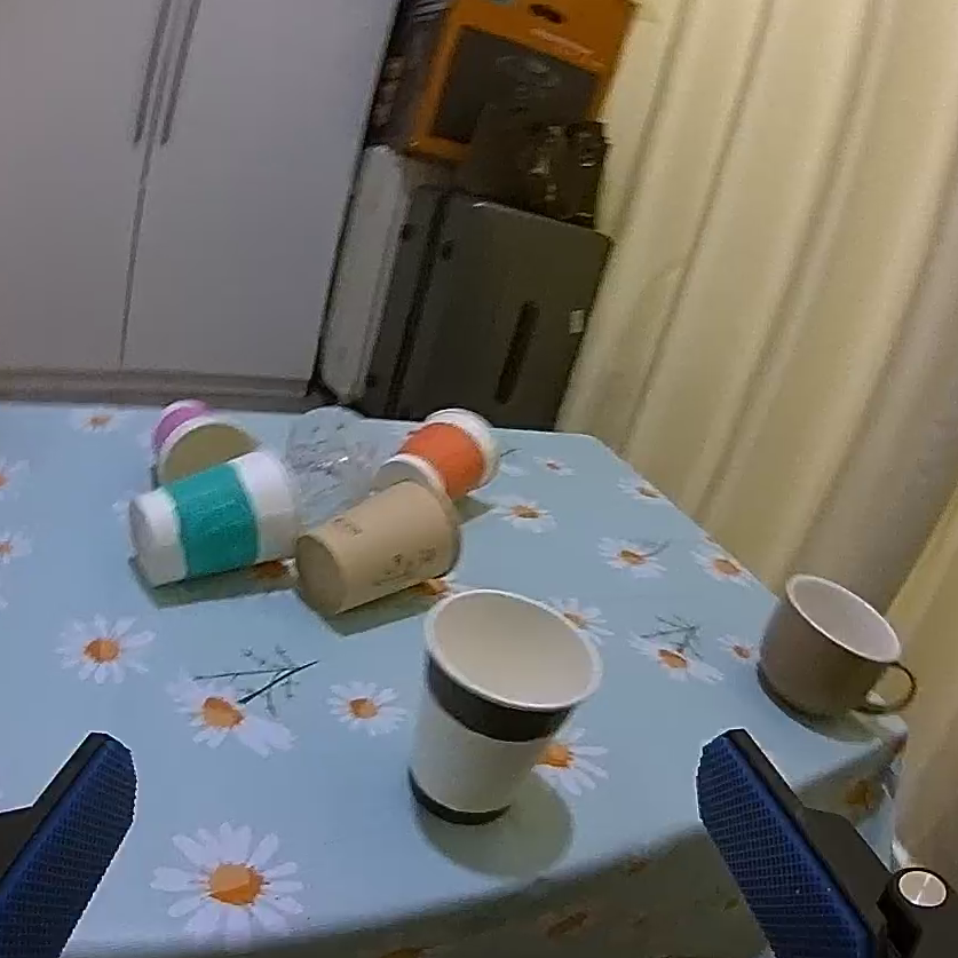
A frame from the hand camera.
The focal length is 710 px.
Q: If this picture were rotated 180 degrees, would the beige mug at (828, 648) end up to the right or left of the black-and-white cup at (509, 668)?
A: Left
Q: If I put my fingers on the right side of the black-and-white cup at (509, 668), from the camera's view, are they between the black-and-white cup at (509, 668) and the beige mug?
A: Yes
